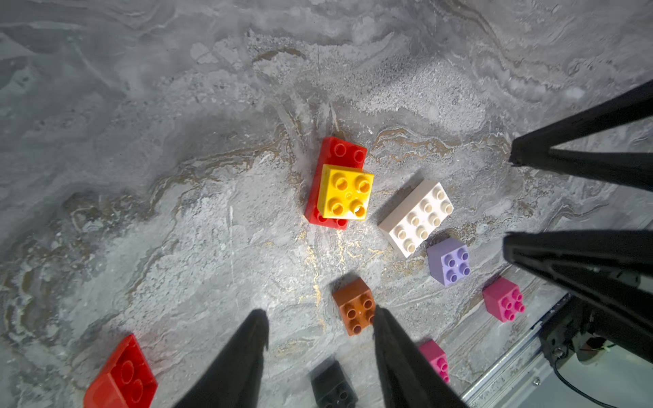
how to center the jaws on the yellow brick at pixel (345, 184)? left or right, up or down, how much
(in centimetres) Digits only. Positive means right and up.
+1.6, +2.4
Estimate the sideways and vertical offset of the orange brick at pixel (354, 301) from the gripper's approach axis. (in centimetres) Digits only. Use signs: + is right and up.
+2.9, -7.9
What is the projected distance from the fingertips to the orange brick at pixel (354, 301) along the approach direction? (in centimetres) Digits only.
7.4
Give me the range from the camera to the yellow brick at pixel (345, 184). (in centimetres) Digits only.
15.3
